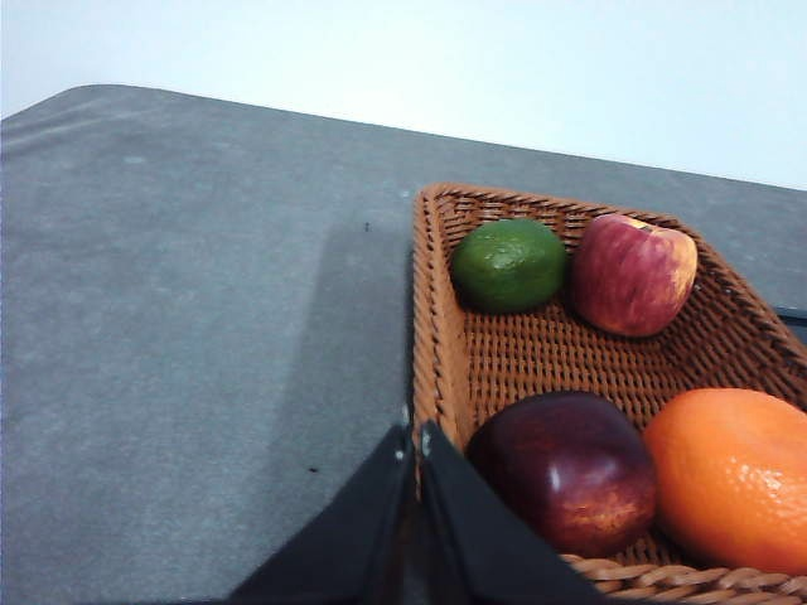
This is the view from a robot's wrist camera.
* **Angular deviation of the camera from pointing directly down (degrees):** 57
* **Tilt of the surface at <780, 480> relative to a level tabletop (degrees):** 25
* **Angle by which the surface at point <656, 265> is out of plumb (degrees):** 31
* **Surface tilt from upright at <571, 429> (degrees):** 82
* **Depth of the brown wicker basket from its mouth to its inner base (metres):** 0.054
